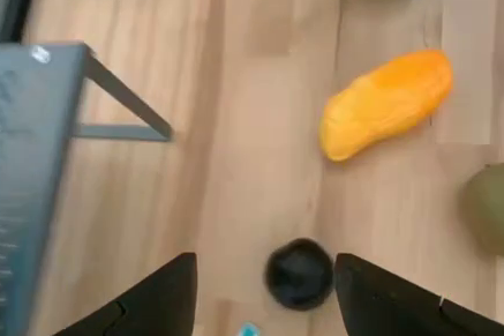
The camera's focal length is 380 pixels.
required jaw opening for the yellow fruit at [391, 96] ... 5.5 centimetres.
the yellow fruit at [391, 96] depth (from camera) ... 29.0 centimetres.
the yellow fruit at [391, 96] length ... 11.0 centimetres.
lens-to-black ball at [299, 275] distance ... 28.3 centimetres.
